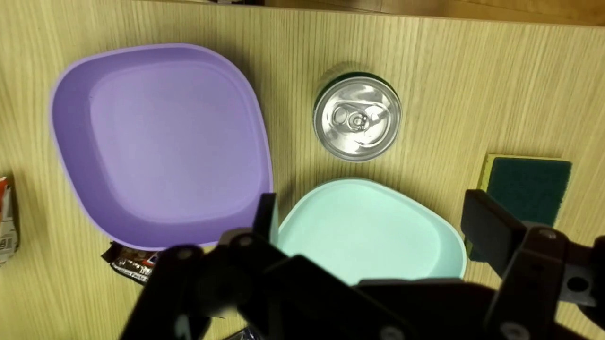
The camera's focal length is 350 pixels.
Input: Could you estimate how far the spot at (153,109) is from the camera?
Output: It's roughly 31.5 centimeters from the lens.
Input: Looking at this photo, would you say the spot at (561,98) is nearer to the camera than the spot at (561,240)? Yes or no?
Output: No.
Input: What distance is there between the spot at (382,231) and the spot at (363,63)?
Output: 16.6 centimeters or so.
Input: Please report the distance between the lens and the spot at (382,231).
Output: Depth: 35.3 centimeters.
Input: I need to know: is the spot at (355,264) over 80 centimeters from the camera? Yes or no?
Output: No.
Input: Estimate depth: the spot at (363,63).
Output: Estimated at 29.7 centimeters.
